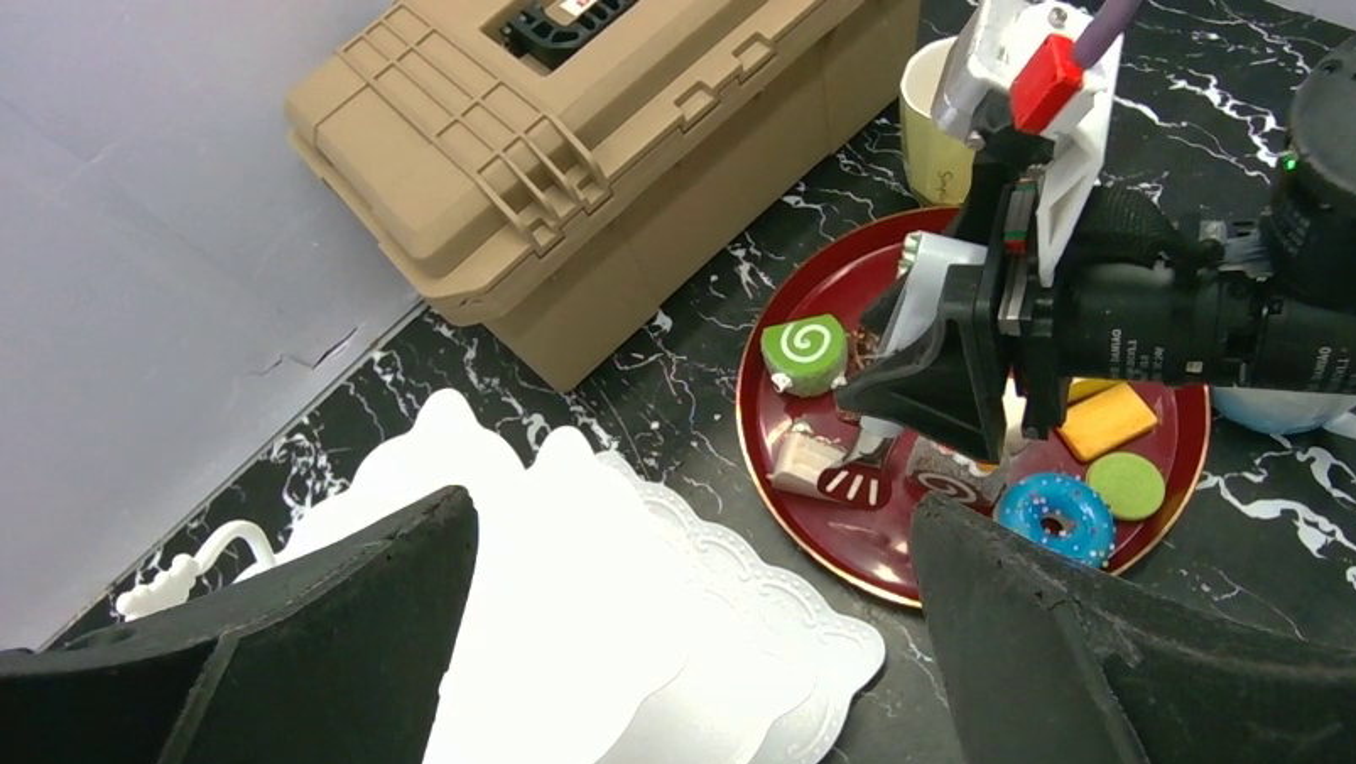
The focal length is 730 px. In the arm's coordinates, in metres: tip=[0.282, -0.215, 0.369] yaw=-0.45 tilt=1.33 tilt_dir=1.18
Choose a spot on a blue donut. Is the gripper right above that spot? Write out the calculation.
Blue donut: at (1051, 499)
Going straight down, the gripper lands at: (812, 673)
Gap right in the image ~ 0.151 m
Gap up in the image ~ 0.096 m
Image right, in the arm's axes = (cos(yaw), sin(yaw)) = (cos(-0.45), sin(-0.45)) = (0.900, -0.435)
Image up, in the arm's axes = (-sin(yaw), cos(yaw)) = (0.435, 0.900)
Move = gap right * image right + gap up * image up = 0.151 * (0.900, -0.435) + 0.096 * (0.435, 0.900) = (0.178, 0.021) m
New position = tip + move = (0.282, -0.215) + (0.178, 0.021) = (0.460, -0.194) m
Distance to move = sqrt(0.178**2 + 0.021**2) = 0.179 m
Lined up (within 0.02 m)? 0.179 >= 0.02, so no
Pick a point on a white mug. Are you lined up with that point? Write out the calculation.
White mug: at (1275, 413)
Going straight down, the gripper lands at: (812, 673)
Gap right in the image ~ 0.285 m
Gap up in the image ~ 0.139 m
Image right, in the arm's axes = (cos(yaw), sin(yaw)) = (cos(-0.45), sin(-0.45)) = (0.900, -0.435)
Image up, in the arm's axes = (-sin(yaw), cos(yaw)) = (0.435, 0.900)
Move = gap right * image right + gap up * image up = 0.285 * (0.900, -0.435) + 0.139 * (0.435, 0.900) = (0.317, 0.001) m
New position = tip + move = (0.282, -0.215) + (0.317, 0.001) = (0.599, -0.214) m
Distance to move = sqrt(0.317**2 + 0.001**2) = 0.317 m
Lined up (within 0.02 m)? 0.317 >= 0.02, so no
